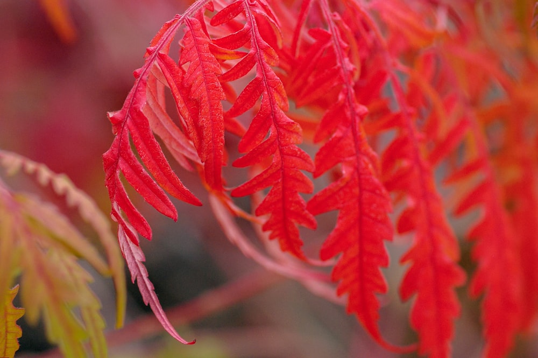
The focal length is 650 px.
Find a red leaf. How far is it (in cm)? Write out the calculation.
Position in the image: (205, 100)
Edge pixels: (193, 18), (218, 189)
Size in pixels = √((218 − 193)² + (189 − 18)²) = 173 px
Actual size ≈ 5.0 cm
Depth = focal length × actual size ÷ size in pixels = 650 × 5.0 ÷ 173 = 18.8 cm
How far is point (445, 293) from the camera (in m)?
0.250
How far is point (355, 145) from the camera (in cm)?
20.8
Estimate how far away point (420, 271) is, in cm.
24.9
